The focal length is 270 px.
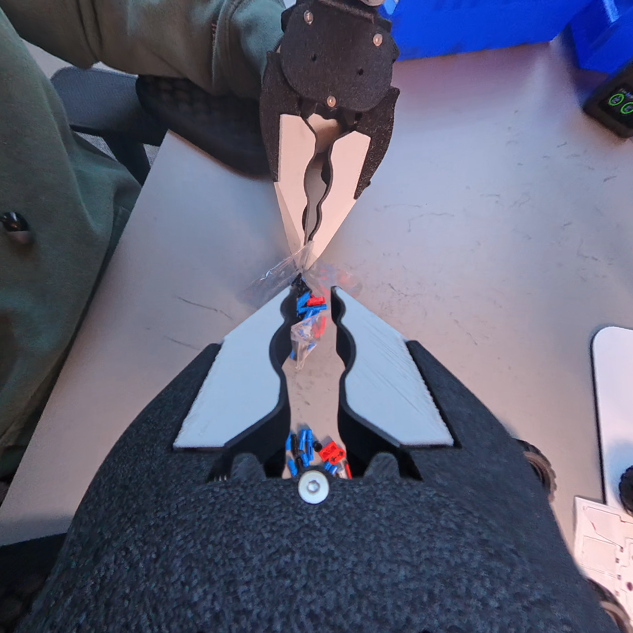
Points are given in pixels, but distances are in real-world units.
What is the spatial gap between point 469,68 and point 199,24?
337mm

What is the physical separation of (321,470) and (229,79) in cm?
36.1

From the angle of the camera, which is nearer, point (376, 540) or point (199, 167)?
point (376, 540)

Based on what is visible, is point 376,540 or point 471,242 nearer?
point 376,540

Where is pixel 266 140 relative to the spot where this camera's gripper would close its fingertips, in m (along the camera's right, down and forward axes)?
(-0.034, -0.105, 0.027)

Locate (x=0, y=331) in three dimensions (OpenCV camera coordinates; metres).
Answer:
(-0.220, 0.011, 0.185)

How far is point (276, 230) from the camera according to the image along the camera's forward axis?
0.27 meters

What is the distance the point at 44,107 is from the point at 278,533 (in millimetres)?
301

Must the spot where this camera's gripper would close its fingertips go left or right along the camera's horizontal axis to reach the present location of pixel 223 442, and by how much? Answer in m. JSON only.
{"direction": "left", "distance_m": 0.022}

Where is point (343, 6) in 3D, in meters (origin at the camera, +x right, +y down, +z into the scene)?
(0.016, -0.184, 0.158)

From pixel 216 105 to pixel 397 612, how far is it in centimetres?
36.4

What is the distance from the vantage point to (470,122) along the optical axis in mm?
331

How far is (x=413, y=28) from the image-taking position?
302 mm

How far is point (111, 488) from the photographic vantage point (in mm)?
55

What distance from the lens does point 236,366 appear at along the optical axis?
0.09 metres

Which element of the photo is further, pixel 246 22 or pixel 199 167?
pixel 199 167

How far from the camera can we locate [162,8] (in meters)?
0.22

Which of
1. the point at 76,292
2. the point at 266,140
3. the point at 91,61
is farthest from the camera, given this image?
the point at 91,61

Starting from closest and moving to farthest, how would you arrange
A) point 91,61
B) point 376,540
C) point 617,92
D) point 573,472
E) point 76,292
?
1. point 376,540
2. point 76,292
3. point 573,472
4. point 91,61
5. point 617,92

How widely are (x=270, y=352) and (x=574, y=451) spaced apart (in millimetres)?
325

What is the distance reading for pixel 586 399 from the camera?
10.40 inches

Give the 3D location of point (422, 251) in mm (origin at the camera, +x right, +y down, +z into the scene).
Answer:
(113, -69, 283)

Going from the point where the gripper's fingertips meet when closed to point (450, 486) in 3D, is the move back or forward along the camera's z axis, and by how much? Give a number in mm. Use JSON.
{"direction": "back", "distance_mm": 97}

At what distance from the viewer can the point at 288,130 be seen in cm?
17.9

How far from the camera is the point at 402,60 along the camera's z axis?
13.38 inches

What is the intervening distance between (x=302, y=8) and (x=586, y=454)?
1.378 feet

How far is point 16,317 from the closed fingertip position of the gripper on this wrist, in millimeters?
216
